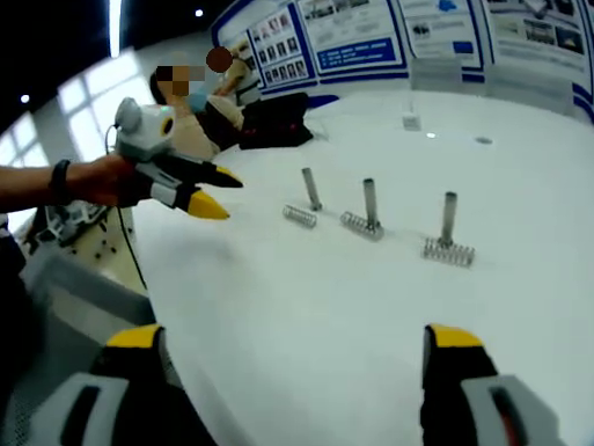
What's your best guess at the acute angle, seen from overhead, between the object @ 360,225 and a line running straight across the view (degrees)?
50
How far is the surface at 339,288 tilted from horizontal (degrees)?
0
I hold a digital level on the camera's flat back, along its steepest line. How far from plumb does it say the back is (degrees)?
34
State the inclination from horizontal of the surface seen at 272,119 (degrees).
57
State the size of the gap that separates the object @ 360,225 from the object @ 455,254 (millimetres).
50
